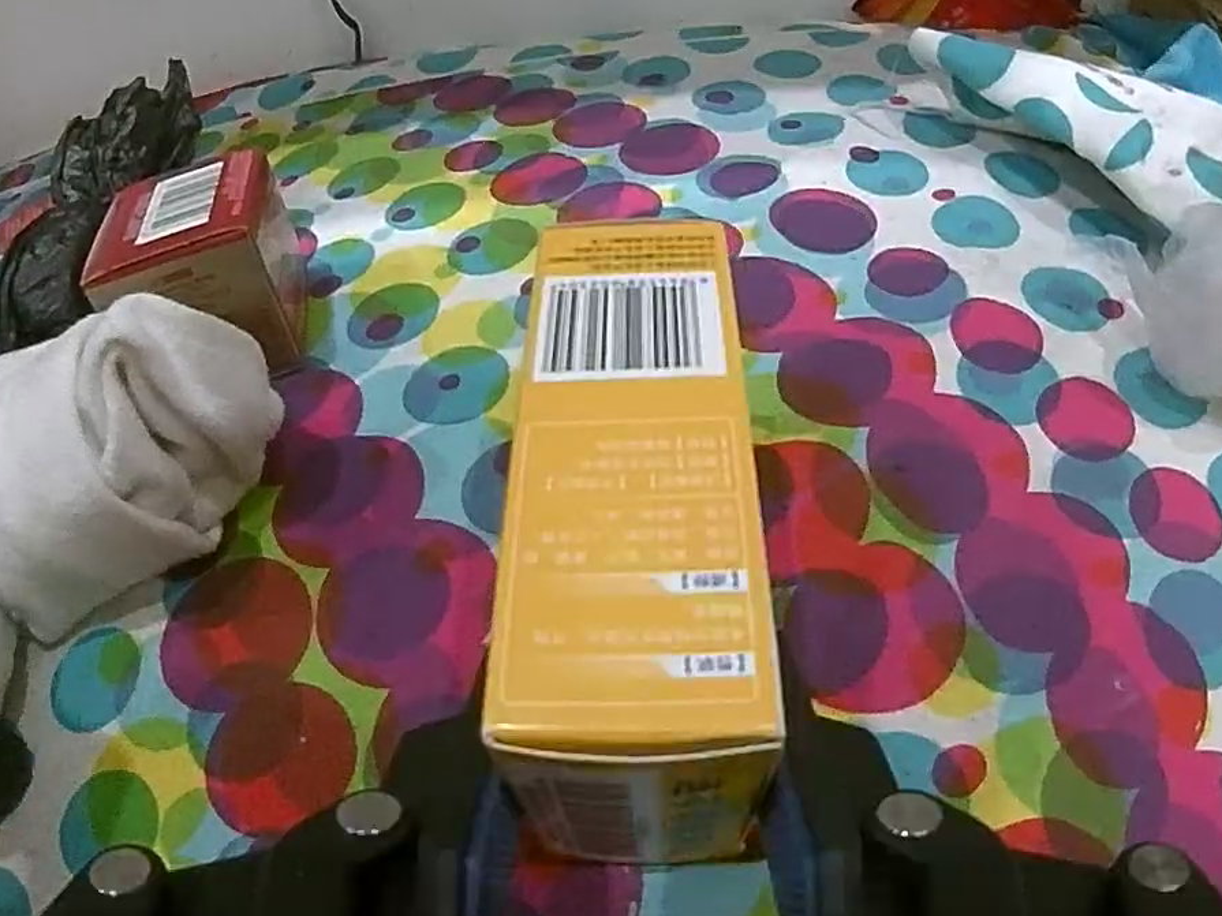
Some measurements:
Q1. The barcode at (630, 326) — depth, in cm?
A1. 11.2 cm.

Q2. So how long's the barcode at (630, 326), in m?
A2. I'd say 0.025 m.

